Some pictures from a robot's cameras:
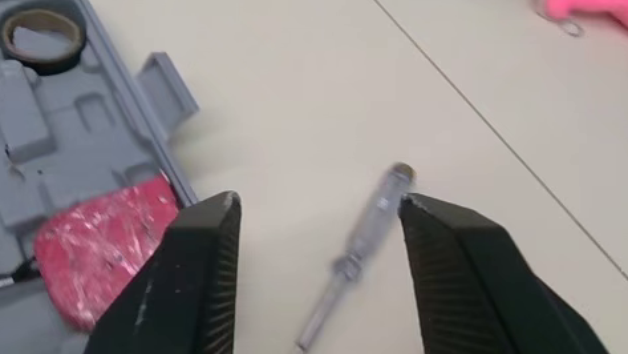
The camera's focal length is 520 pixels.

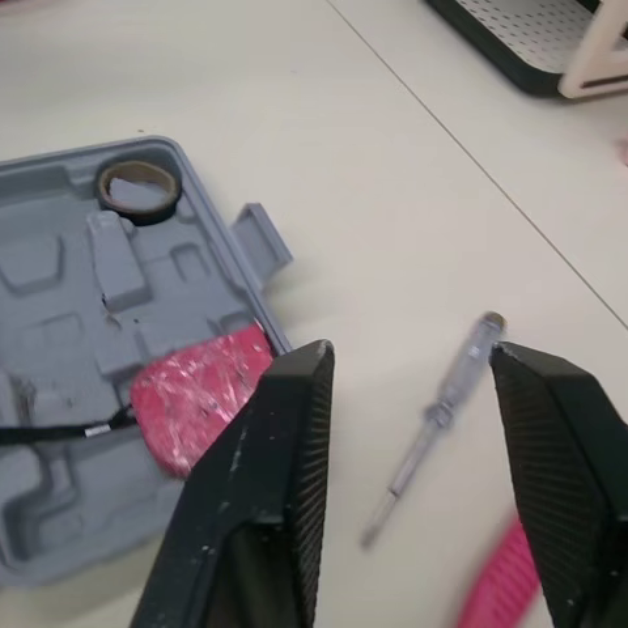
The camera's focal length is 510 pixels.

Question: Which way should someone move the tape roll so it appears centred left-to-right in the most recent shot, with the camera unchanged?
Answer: Right.

